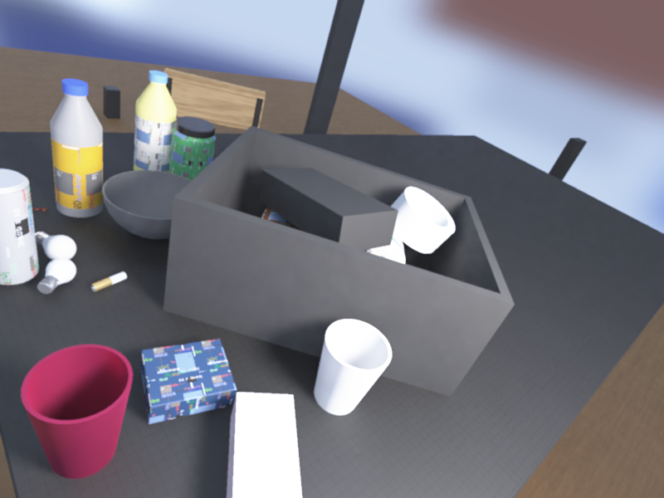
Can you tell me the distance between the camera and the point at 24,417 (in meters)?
0.39

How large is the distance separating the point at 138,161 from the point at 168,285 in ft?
1.25

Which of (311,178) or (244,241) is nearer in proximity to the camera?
(244,241)

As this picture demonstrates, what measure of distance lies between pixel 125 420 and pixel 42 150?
23.97 inches

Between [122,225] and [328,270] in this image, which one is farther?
[122,225]

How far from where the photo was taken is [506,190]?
4.595ft

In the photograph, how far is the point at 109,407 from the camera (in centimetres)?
31.8

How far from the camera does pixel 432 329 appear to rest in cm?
50.8

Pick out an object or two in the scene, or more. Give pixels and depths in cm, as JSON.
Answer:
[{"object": "cup", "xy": [75, 397], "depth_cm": 37.5}, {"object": "bowl", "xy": [144, 201], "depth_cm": 70.5}, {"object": "box", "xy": [328, 207], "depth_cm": 52.8}, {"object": "jar", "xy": [191, 146], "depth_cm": 75.2}]

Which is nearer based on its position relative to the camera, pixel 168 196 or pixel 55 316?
pixel 55 316

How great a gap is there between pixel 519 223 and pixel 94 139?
1.05m

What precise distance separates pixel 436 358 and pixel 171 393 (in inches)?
12.43

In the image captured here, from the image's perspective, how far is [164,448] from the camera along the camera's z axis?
1.319 ft

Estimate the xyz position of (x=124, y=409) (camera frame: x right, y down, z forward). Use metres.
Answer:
(-0.174, 0.134, 0.347)

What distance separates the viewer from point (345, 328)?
49.3 centimetres

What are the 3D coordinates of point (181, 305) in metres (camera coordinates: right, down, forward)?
(-0.194, 0.073, 0.536)

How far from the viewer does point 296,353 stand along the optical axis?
1.796 ft

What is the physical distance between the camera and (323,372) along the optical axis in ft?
1.53
